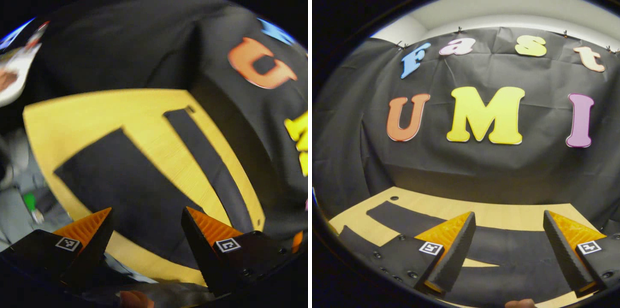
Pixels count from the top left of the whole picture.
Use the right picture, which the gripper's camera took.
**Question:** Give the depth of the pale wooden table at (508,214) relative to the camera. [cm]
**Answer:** ~54.4 centimeters

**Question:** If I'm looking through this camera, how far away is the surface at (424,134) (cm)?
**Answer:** ~68.4 centimeters

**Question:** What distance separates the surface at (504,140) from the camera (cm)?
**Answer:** ~60.6 centimeters

